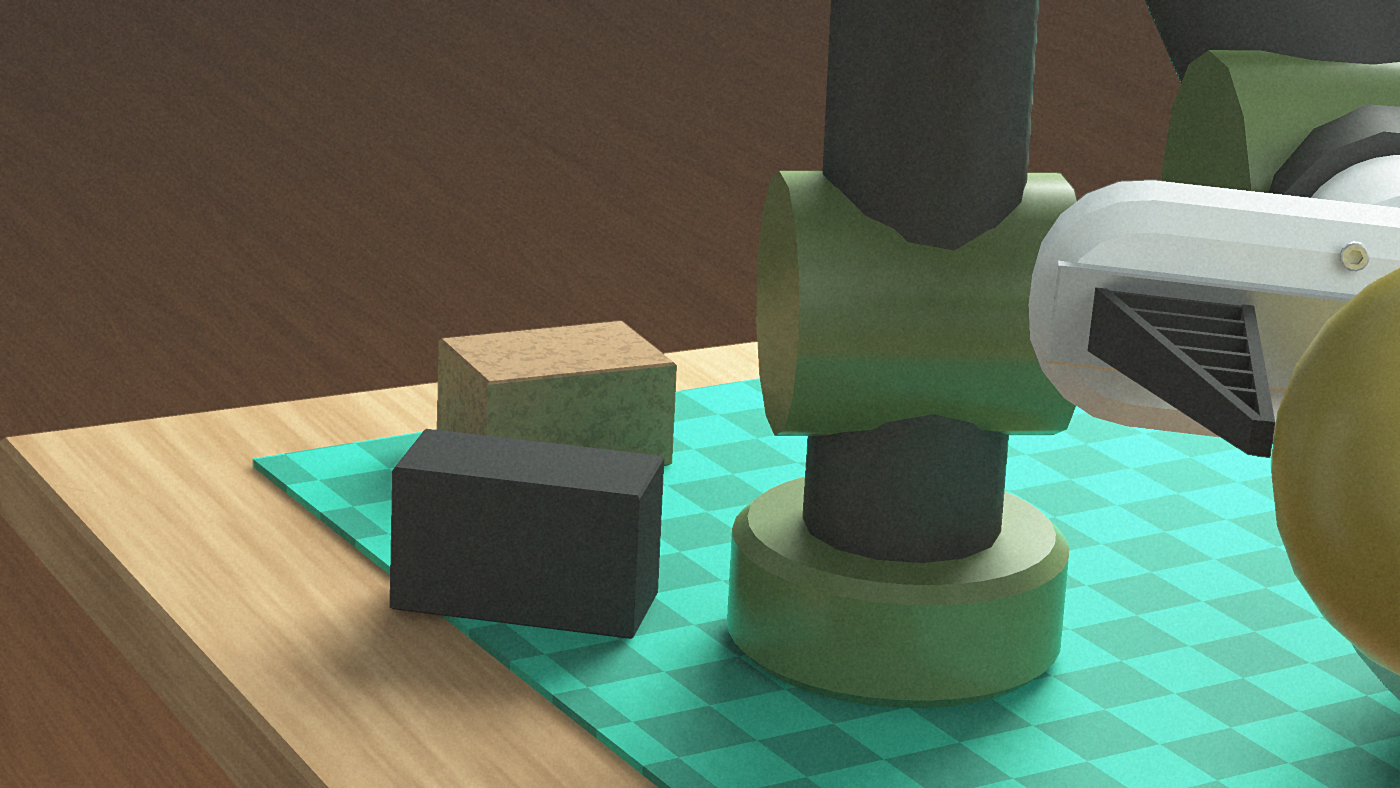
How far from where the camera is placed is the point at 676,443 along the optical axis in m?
1.114

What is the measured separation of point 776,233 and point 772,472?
0.556 feet

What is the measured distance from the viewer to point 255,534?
103.4 centimetres

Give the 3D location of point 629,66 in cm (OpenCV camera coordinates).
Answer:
(-9.3, -43.3, 471.4)

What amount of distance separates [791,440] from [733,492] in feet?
0.166

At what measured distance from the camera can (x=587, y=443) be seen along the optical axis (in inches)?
42.51

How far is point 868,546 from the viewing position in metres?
0.940

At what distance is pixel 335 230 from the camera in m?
3.974

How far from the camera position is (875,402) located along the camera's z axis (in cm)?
91.8

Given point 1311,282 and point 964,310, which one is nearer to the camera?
point 1311,282

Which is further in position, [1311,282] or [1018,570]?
[1018,570]

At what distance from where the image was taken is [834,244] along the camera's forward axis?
90.8 cm

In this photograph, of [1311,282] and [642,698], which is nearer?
[1311,282]

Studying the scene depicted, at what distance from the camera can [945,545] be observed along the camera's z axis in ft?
3.084

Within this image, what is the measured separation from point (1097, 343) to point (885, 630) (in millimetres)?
326

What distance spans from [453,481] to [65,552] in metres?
0.149

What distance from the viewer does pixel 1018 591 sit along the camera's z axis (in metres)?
0.933

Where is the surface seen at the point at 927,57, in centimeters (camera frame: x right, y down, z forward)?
(5.7, -8.5, 89.8)

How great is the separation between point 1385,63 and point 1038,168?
3.604 meters

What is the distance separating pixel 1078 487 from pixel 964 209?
0.674ft

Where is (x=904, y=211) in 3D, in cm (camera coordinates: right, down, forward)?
(5.2, -4.7, 90.9)
